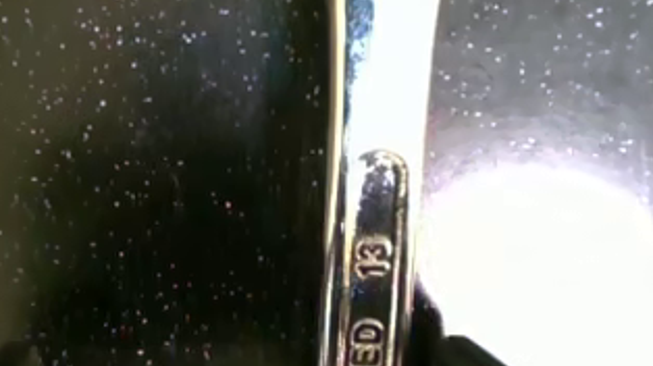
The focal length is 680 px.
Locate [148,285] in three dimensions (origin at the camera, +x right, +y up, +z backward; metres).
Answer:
(-0.027, -0.016, -0.100)

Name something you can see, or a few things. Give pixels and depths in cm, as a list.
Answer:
- silver wrench [373,152]: 9.1 cm

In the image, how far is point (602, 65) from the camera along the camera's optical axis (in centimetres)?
10.4

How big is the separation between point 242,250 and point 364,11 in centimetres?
3.9

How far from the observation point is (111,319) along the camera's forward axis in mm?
100

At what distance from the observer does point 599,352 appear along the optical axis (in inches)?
4.38

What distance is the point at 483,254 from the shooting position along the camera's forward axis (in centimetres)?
10.6

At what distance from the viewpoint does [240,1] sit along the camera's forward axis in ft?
0.31

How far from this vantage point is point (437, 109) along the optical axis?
10.1 cm

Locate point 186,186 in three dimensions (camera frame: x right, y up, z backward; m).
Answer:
(-0.021, 0.000, -0.099)

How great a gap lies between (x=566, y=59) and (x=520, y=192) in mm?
20

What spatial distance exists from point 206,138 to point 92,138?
17 millimetres

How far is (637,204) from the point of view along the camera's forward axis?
108 mm

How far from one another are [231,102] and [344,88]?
0.060 feet

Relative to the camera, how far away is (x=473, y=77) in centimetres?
10.1
